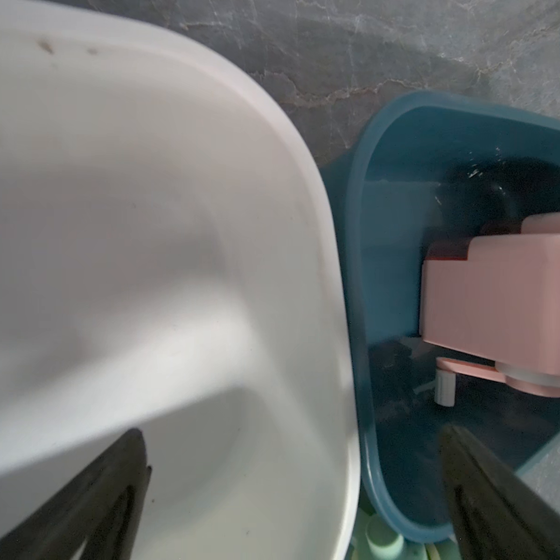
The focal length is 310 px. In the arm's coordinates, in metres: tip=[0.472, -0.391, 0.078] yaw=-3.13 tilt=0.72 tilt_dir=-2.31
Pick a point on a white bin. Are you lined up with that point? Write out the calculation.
White bin: at (87, 259)
Spot straight below the gripper: (224, 391)
Gap right in the picture ≈ -0.054 m
Gap up in the picture ≈ 0.056 m
Picture right, in the arm's axes = (cos(yaw), sin(yaw)) = (cos(-3.13), sin(-3.13)) = (-1.000, -0.012)
Picture up, in the arm's axes = (-sin(yaw), cos(yaw)) = (0.012, -1.000)
Move = gap right × picture right + gap up × picture up = -0.054 × (-1.000, -0.012) + 0.056 × (0.012, -1.000) = (0.055, -0.055) m
Target = tip + move = (0.472, -0.391) + (0.055, -0.055) = (0.527, -0.446) m
Length of the move = √(0.055² + (-0.055)²) = 0.078 m
Lined up (within 0.02 m)? 0.078 ≥ 0.02, so no
